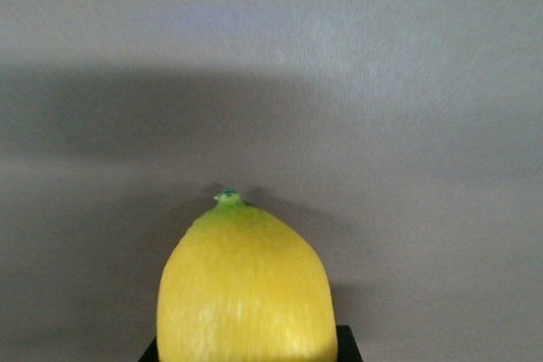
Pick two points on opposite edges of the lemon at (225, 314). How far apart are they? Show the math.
Physical size ≈ 5.6 cm
Edge pixels: (158, 314), (333, 314)
Apparent size = 333 - 158 = 175 px
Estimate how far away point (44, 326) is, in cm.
16.8
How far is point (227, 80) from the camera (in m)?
0.14
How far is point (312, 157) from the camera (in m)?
0.15
